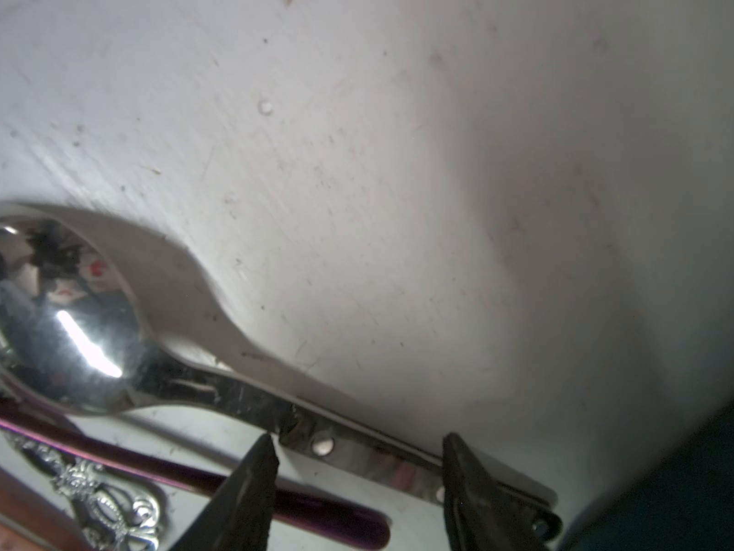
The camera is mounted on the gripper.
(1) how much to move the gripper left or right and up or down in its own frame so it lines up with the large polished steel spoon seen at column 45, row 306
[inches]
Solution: 3.3 inches left and 1.7 inches up
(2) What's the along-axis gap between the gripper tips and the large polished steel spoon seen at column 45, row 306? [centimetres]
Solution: 0.7 centimetres
